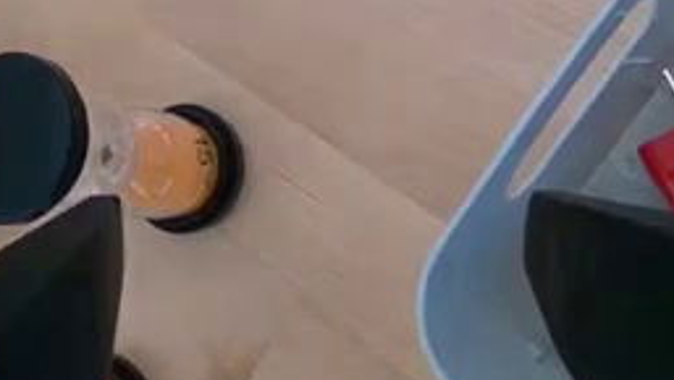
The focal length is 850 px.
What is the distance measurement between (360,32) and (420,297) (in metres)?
0.126

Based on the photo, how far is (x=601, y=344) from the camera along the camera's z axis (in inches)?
3.80

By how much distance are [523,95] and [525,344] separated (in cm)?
7.5

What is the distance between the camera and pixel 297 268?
29.1 centimetres

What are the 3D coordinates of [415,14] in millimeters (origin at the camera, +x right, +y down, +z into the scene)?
(26, -59, 282)

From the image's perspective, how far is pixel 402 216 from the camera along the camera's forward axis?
27.9cm

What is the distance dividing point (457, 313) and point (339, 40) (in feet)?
0.399

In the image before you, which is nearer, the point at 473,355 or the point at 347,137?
the point at 473,355

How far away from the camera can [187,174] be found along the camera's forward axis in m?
0.281

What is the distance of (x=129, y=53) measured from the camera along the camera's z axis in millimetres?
323

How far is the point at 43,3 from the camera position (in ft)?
1.115

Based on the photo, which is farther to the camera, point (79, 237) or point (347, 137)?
point (347, 137)

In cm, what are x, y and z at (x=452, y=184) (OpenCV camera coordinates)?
(3.6, -0.3, 27.4)

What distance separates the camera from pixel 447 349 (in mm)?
191

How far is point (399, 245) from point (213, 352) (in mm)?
77

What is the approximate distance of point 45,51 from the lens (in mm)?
337

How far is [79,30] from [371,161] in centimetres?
13.6

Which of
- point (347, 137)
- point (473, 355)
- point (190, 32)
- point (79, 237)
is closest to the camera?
point (79, 237)

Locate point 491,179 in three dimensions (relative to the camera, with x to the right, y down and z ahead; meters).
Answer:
(0.033, -0.003, 0.190)

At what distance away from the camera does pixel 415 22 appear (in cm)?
28.2

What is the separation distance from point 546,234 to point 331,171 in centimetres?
18.4

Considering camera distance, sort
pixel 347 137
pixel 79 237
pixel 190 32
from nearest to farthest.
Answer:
pixel 79 237 → pixel 347 137 → pixel 190 32
